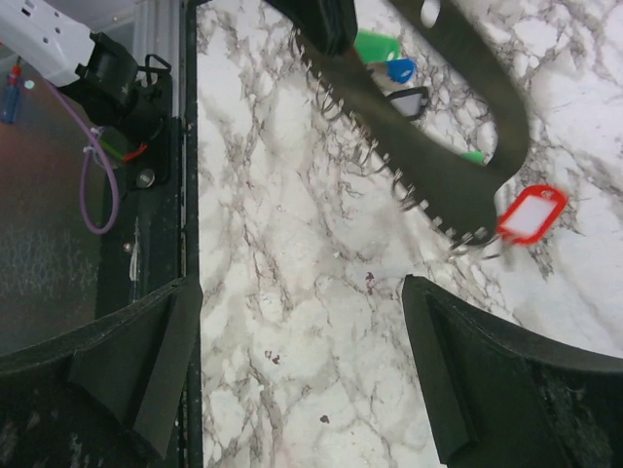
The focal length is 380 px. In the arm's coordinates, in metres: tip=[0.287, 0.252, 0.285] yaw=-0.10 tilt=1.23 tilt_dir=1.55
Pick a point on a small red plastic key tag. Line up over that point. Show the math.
Small red plastic key tag: at (537, 207)
Where the gripper would land: (373, 342)
Error right in the picture: about 0.112 m
Error up in the picture: about 0.048 m
Picture right, in the arm's axes = (cos(yaw), sin(yaw)) = (cos(-0.10), sin(-0.10)) = (0.995, -0.100)
Picture up, in the arm's axes = (-sin(yaw), cos(yaw)) = (0.100, 0.995)
Move = error right * picture right + error up * picture up = 0.112 * (0.995, -0.100) + 0.048 * (0.100, 0.995) = (0.116, 0.037) m
Target = tip + move = (0.287, 0.252) + (0.116, 0.037) = (0.403, 0.289) m
Length of the move = sqrt(0.116^2 + 0.037^2) = 0.122 m
Lined up already (within 0.02 m)? 0.122 >= 0.02, so no
